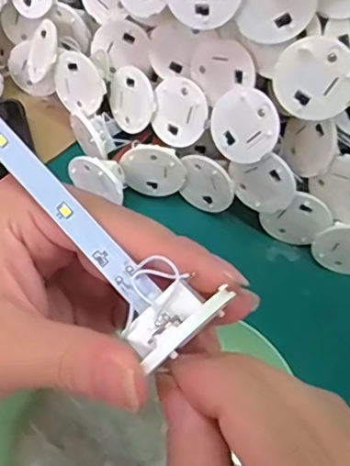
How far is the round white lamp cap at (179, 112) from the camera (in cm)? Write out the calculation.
Edges: (178, 76), (178, 148)
Physical size ~ 4.1 cm
Apparent size = 148 - 76 = 72 px
Focal length ~ 570 px
Distance = focal length * physical size / apparent size = 570 * 4.1 / 72 = 32.5 cm
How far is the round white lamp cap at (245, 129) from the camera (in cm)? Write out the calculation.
Edges: (244, 86), (244, 164)
Physical size ~ 4.1 cm
Apparent size = 164 - 86 = 78 px
Distance = focal length * physical size / apparent size = 570 * 4.1 / 78 = 30.0 cm
